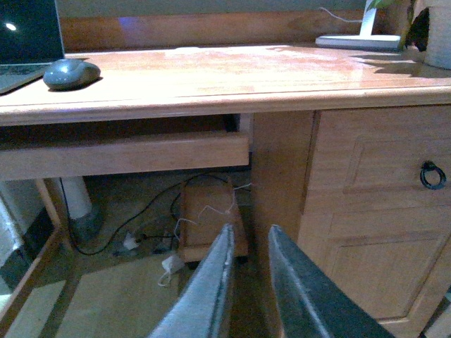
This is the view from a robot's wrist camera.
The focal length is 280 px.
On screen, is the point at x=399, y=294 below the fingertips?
yes
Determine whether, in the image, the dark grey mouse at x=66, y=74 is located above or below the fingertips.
above
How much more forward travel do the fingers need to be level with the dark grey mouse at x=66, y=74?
13.0 inches
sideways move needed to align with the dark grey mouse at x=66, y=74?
left: 9.1 inches
